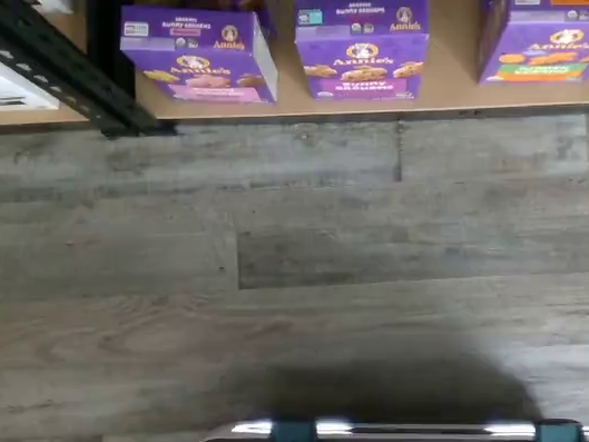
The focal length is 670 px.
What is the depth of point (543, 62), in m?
0.804
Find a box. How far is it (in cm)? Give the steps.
Location: (361, 49)
Edge pixels: (297, 50), (426, 50)
Span in pixels = 426 - 297 = 129 px
Real span ~ 13.9 cm
Depth = focal length * real span / span in pixels = 670 * 13.9 / 129 = 72.2 cm
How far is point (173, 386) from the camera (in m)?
0.952
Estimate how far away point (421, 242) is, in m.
0.951
